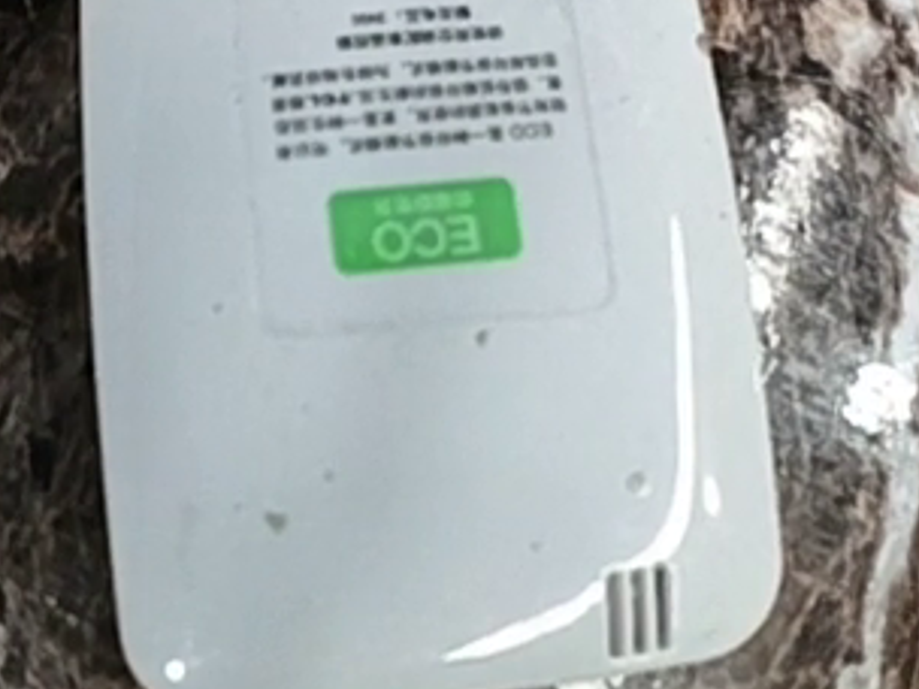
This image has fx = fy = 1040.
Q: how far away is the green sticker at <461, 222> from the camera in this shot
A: 83 mm
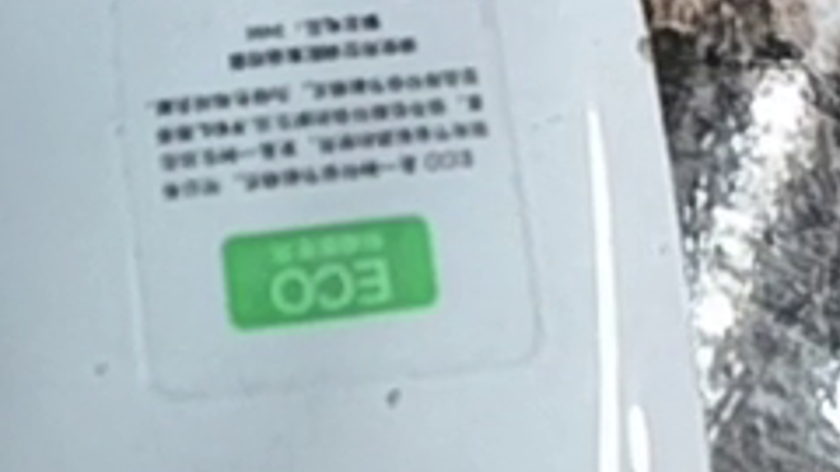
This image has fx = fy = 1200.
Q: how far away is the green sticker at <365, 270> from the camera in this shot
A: 84 mm
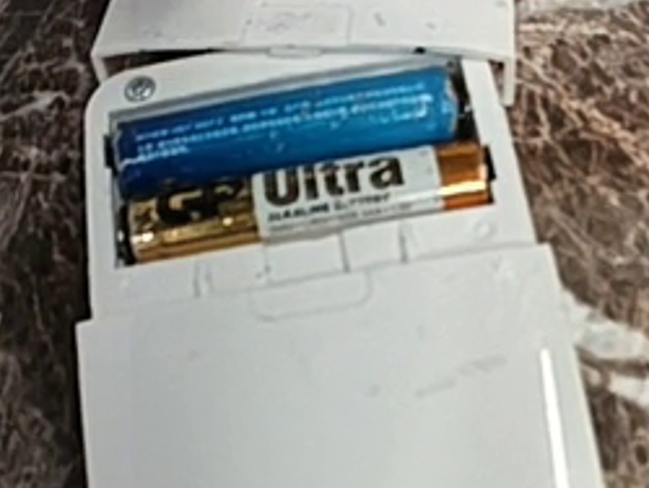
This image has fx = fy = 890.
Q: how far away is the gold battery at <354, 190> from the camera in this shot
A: 100 mm
